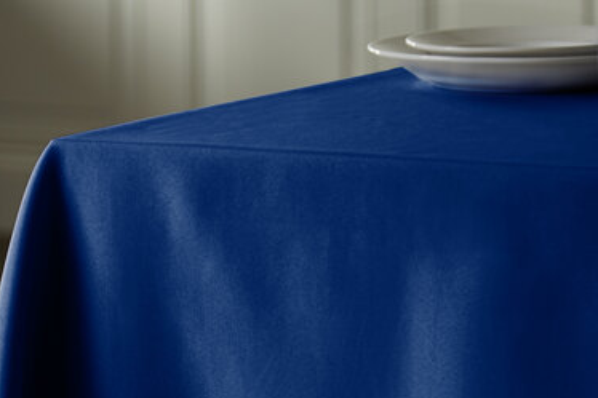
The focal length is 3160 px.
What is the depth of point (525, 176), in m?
2.172
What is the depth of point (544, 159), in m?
2.181
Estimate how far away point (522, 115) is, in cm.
232.4
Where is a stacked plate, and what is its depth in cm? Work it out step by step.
Position in the image: (499, 58)
Edges: (368, 48), (597, 59)
Apparent size = √((597 − 368)² + (59 − 48)²) = 229 px
Actual size ≈ 17.5 cm
Distance = focal length × actual size / apparent size = 3160 × 17.5 / 229 = 241.5 cm
